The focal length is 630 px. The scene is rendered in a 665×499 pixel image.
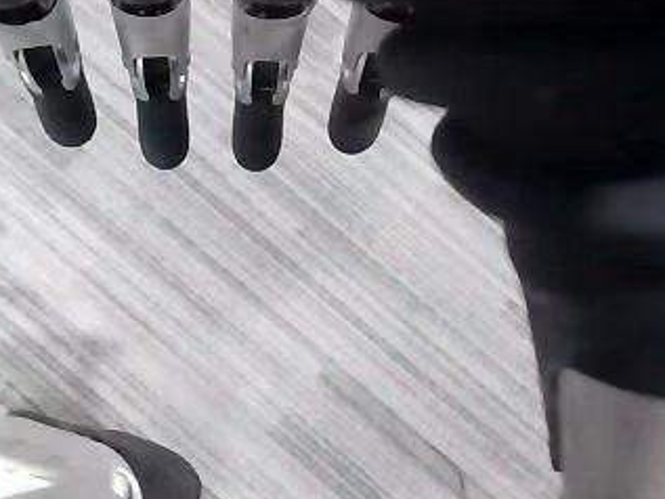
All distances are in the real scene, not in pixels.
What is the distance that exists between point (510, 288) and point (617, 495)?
2.100 feet

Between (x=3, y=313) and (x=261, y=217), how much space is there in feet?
0.870

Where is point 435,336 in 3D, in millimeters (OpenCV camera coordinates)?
(102, 89, 659)

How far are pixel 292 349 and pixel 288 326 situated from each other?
23mm

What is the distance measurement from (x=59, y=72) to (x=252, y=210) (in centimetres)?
49.7

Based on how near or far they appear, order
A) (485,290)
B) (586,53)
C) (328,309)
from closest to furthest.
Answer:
(586,53) → (328,309) → (485,290)

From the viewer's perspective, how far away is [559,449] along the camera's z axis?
87 millimetres

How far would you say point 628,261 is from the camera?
0.066m

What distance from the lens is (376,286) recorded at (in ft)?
2.159

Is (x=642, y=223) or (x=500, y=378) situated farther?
(x=500, y=378)

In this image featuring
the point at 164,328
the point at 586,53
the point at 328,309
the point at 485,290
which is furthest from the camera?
the point at 485,290

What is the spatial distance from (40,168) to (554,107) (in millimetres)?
612

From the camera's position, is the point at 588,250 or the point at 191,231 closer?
the point at 588,250

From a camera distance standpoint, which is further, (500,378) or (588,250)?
(500,378)

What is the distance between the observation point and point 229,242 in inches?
24.65

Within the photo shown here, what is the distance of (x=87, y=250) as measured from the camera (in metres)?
0.580

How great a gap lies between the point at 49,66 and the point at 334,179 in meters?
0.546

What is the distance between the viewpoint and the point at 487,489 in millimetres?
623

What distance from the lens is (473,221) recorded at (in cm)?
71.8

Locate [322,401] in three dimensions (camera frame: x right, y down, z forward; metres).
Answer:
(-0.010, 0.145, 0.602)

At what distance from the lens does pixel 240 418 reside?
573 mm

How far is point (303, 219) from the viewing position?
0.659 meters

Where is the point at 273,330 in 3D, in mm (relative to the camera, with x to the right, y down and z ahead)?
(-57, 78, 610)
